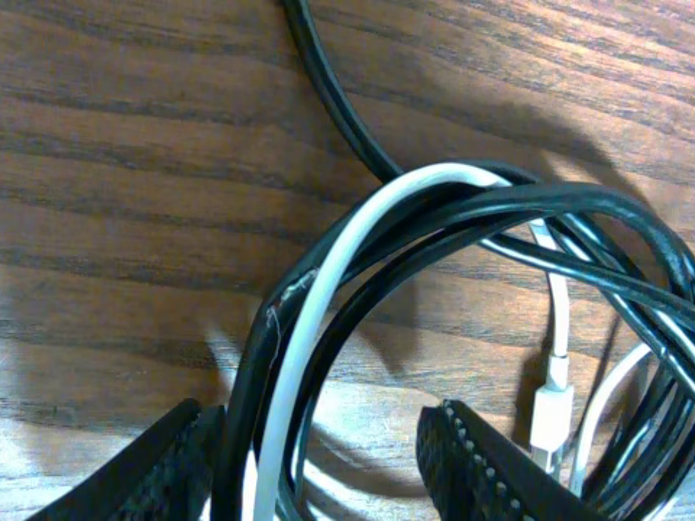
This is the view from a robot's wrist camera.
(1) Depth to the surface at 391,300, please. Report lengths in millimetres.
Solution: Depth: 105 millimetres.
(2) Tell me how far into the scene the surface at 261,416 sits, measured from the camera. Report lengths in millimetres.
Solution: Depth: 85 millimetres.
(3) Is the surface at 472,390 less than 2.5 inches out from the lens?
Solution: Nope.
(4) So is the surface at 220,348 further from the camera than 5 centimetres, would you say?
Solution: Yep.
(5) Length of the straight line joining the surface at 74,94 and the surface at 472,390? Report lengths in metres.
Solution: Straight line: 0.107 metres.
